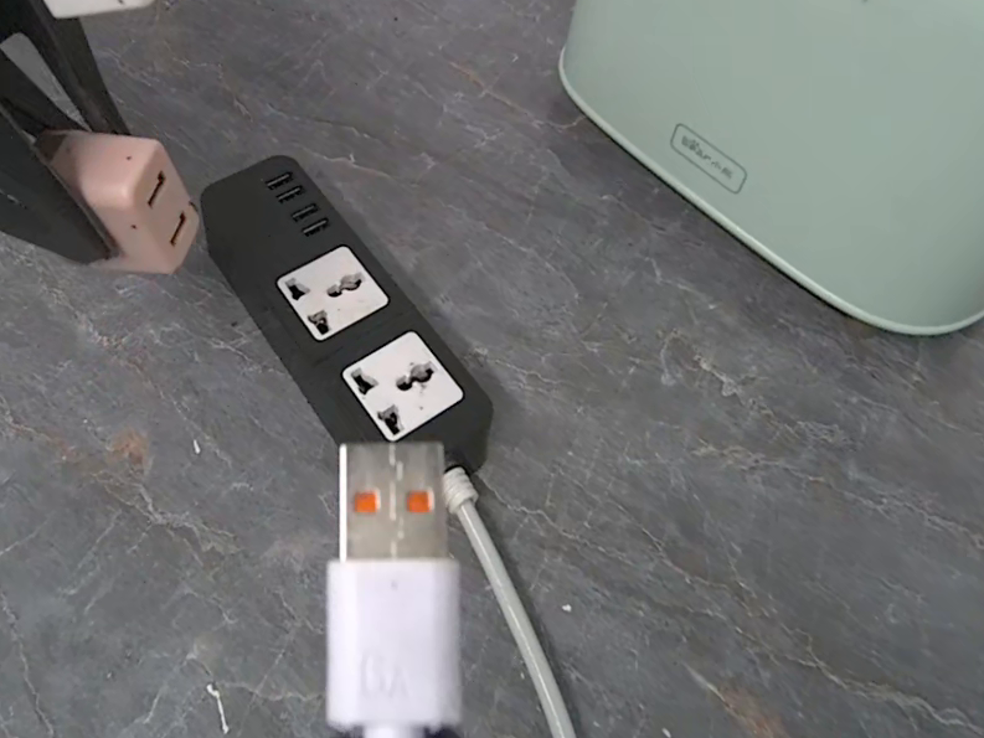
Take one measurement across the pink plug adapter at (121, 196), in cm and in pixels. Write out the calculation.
Physical size ≈ 2.9 cm
Endpoints: (91, 212), (174, 170)
Size in pixels = sqrt((174 - 91)^2 + (212 - 170)^2) = 93 px
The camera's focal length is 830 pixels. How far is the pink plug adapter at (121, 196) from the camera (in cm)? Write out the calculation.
Depth = focal length * physical size / size in pixels = 830 * 2.9 / 93 = 25.9 cm
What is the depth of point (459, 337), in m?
0.362
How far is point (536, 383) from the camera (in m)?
0.350
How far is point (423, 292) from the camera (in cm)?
37.6
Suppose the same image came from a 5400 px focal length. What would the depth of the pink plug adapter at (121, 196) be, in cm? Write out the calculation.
Depth = focal length * physical size / size in pixels = 5400 * 2.9 / 93 = 168.4 cm
